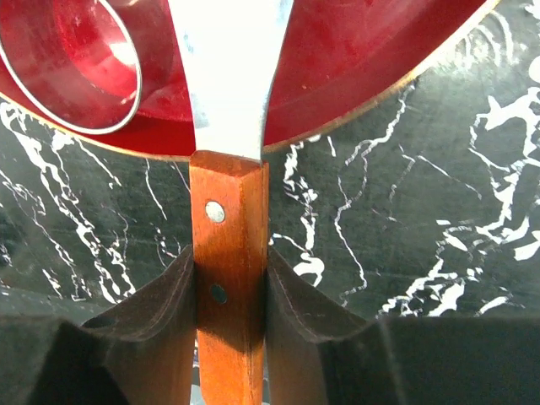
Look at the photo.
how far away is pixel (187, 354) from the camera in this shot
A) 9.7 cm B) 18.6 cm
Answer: A
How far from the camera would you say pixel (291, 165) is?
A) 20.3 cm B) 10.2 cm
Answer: A
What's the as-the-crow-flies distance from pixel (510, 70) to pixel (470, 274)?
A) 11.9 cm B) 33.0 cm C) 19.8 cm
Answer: A
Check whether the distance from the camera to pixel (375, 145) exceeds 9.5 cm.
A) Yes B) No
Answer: A
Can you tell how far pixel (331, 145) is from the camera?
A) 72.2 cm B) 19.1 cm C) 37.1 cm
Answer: B
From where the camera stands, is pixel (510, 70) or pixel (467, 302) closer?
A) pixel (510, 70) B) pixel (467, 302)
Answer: A
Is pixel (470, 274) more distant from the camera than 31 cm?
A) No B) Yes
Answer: A
